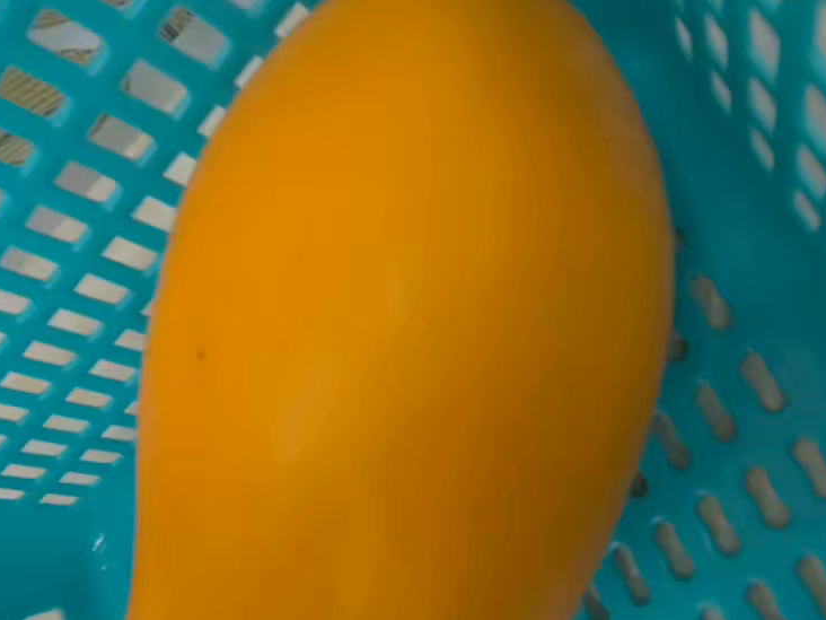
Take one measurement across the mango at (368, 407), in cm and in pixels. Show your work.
Physical size ~ 6.8 cm
Edge pixels: (146, 353), (635, 473)
Apparent size = sqrt((635 - 146)**2 + (473 - 353)**2) = 504 px
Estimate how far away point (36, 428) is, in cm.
17.8
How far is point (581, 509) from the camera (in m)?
0.097
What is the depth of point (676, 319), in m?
0.129
